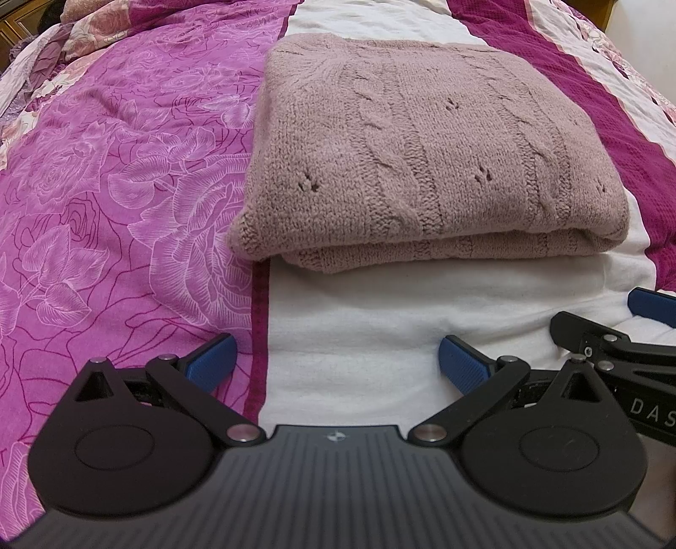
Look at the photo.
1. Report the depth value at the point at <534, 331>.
Approximately 13 cm.
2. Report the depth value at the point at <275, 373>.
Approximately 12 cm.
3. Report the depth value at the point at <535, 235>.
Approximately 13 cm.
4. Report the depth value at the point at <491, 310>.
Approximately 13 cm.
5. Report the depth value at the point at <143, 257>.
Approximately 15 cm.
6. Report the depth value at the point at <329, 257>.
Approximately 13 cm.
